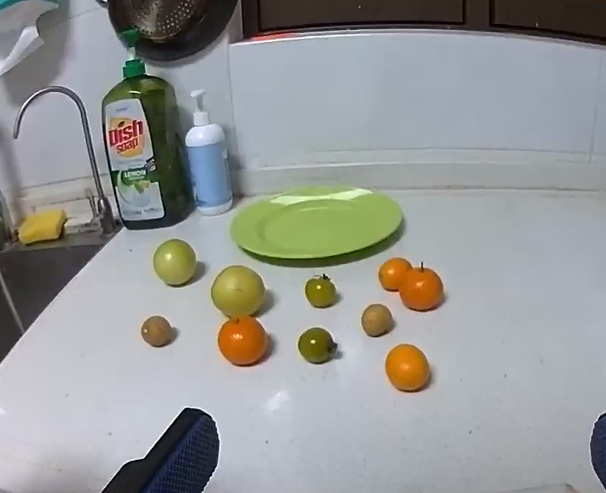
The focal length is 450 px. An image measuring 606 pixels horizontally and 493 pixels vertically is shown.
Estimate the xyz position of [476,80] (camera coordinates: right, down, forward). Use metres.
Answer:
(0.254, -0.260, 0.626)

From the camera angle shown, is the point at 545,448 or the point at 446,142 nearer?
the point at 545,448

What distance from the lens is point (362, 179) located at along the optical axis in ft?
2.335

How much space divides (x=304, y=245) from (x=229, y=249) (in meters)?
0.100

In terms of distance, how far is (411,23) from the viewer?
2.180ft

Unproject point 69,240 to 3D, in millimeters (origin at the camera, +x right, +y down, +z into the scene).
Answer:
(-418, -17, 729)

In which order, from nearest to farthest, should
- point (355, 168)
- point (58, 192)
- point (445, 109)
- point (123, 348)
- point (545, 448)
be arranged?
1. point (545, 448)
2. point (123, 348)
3. point (445, 109)
4. point (355, 168)
5. point (58, 192)

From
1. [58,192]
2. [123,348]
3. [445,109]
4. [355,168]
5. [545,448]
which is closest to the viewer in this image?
[545,448]

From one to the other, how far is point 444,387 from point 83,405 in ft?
0.991

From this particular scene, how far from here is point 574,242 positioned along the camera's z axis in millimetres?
501

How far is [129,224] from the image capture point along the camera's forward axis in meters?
0.675

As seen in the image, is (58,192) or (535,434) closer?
(535,434)

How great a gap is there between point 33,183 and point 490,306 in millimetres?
873

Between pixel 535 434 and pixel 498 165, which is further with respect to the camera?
pixel 498 165

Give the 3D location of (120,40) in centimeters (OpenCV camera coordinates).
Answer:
(-32.2, -34.1, 66.8)

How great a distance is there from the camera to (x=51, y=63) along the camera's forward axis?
0.698 m

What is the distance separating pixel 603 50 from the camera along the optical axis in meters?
0.560

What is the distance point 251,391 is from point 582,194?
0.613m

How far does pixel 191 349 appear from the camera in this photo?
397 millimetres

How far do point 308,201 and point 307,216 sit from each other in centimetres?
3.8

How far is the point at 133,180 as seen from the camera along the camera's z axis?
0.635 m

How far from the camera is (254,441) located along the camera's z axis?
11.59 inches

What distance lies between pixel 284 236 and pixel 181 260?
0.473 ft
